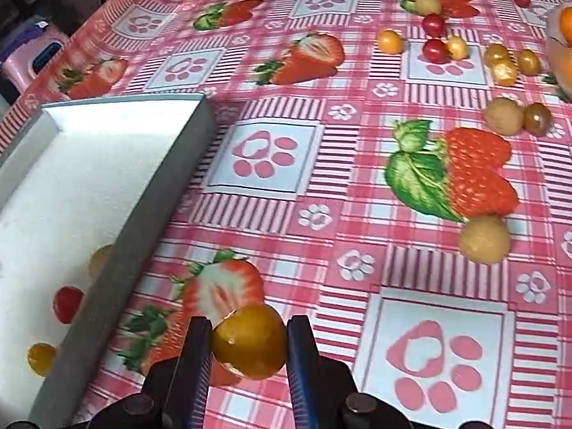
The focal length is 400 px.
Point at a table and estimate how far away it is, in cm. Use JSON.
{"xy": [449, 344], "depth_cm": 16.2}
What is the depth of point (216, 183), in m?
0.266
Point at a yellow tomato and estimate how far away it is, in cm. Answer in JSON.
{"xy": [248, 341], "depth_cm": 11.0}
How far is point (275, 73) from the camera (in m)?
0.322
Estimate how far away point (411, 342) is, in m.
0.169
